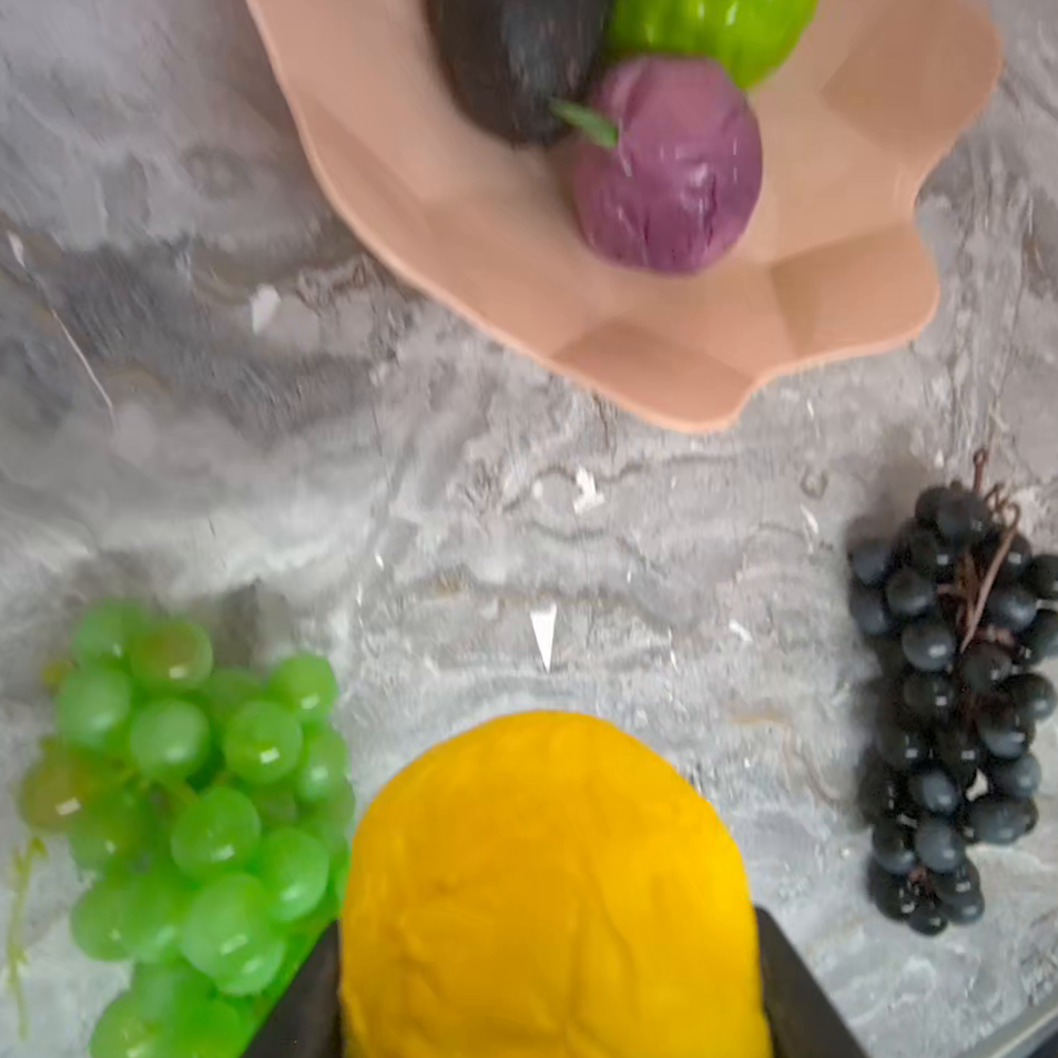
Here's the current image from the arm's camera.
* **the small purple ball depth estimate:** 21.2 centimetres
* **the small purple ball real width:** 5.6 centimetres
